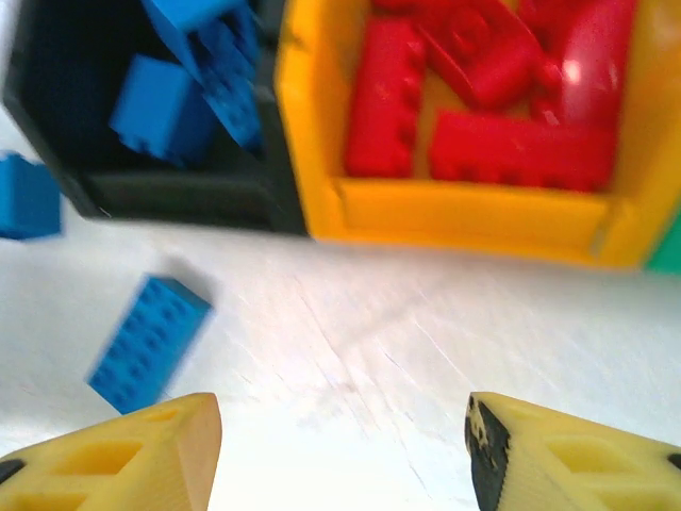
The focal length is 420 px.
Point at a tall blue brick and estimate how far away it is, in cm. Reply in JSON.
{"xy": [29, 192], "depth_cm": 22.9}
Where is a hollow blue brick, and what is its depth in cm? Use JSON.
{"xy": [162, 324], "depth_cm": 20.0}
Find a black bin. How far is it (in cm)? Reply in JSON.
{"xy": [75, 47], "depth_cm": 18.3}
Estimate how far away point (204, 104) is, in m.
0.210
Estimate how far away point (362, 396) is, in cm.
19.2
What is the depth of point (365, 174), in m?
0.168
